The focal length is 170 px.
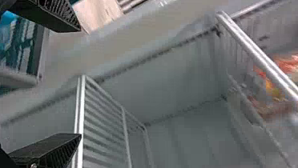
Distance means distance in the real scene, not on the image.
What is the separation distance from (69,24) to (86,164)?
20.8 cm

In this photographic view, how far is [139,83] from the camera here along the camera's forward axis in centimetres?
42.4

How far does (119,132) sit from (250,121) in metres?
0.297

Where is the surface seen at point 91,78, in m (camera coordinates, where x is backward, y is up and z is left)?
(-0.374, 0.011, 0.125)

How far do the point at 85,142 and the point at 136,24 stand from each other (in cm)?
21.8

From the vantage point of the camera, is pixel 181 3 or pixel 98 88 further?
pixel 98 88

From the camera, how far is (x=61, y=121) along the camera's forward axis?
1.579 ft

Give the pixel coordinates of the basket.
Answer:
(18, 79)

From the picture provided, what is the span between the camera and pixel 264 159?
1.426 feet

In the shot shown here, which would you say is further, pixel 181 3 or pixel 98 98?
pixel 98 98

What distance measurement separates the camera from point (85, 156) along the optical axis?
10.70 inches

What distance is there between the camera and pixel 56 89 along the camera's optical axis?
37.8 centimetres

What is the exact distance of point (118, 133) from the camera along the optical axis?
15.93 inches

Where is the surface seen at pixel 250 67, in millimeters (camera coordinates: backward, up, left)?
(-272, 25, -158)

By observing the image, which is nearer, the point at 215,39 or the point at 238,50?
the point at 238,50

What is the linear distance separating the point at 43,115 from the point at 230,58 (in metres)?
0.461

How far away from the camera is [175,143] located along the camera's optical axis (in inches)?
22.07

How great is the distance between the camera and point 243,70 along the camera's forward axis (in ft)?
1.013
